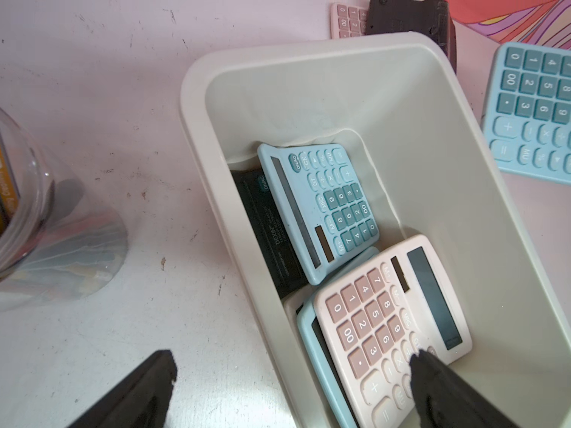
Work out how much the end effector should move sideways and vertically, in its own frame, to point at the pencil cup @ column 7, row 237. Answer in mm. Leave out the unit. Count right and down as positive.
(-98, -44)
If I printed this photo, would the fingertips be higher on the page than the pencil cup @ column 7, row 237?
no
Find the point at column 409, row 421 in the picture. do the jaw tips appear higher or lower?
higher
